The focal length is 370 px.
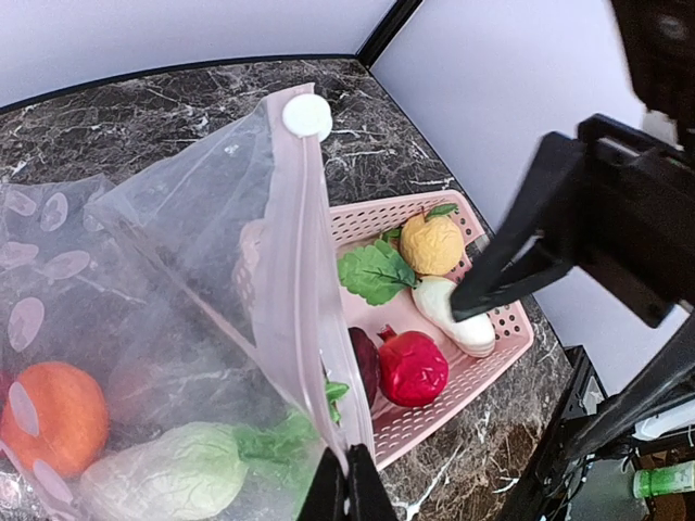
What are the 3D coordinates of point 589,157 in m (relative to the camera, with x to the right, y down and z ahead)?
(0.101, -0.042, 0.122)

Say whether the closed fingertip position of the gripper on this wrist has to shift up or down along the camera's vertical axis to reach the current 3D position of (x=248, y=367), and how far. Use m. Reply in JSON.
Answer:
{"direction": "down", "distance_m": 0.028}

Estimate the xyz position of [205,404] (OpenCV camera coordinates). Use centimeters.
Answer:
(-9.9, 10.6, 25.3)

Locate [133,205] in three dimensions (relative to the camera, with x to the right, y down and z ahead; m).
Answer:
(-0.186, -0.051, 0.302)

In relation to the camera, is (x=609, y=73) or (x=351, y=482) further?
(x=609, y=73)

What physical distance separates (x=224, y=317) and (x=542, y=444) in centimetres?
47.7

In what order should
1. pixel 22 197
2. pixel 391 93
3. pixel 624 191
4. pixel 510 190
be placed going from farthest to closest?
pixel 391 93
pixel 510 190
pixel 22 197
pixel 624 191

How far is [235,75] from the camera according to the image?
0.46 meters

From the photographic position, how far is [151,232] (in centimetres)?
30.1

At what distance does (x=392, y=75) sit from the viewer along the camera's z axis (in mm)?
694

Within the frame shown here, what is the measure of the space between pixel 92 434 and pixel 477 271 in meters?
0.24

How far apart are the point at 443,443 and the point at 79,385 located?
360mm

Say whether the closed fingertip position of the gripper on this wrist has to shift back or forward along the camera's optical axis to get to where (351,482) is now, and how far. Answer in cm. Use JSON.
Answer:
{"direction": "back", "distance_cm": 1.9}

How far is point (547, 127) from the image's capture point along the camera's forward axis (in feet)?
1.72

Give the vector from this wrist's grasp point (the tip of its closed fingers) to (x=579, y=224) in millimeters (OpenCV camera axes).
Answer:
(100, -70, 42)

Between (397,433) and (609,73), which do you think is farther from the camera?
(609,73)

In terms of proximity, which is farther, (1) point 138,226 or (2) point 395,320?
(2) point 395,320

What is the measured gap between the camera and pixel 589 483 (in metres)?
0.46

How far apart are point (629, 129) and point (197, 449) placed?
0.822 feet

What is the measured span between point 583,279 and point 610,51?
0.40m

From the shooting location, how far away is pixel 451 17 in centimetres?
56.2

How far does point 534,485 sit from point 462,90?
2.162 feet

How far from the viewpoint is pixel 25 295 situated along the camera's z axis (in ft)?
0.76

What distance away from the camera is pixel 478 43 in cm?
55.0

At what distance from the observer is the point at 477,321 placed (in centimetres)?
40.1

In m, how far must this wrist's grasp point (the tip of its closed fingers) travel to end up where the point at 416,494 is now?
0.31

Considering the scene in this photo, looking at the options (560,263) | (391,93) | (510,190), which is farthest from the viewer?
(391,93)
